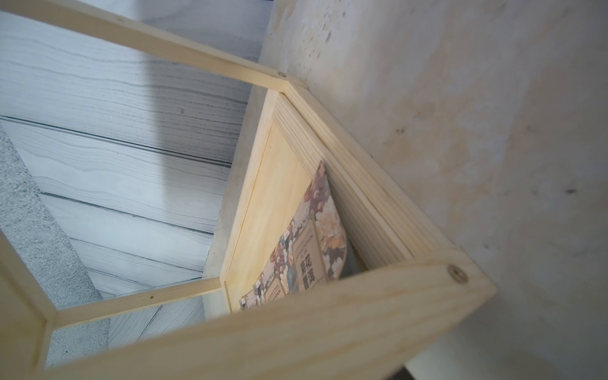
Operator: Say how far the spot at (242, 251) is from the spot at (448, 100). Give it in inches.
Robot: 9.5 in.
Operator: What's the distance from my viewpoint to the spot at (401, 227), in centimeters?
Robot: 9.2 cm.
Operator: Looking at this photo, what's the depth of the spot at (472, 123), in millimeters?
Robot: 81 mm.
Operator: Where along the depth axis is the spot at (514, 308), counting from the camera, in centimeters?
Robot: 7.3 cm.
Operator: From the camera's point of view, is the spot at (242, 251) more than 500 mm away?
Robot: No.
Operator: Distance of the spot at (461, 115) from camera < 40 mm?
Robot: No.
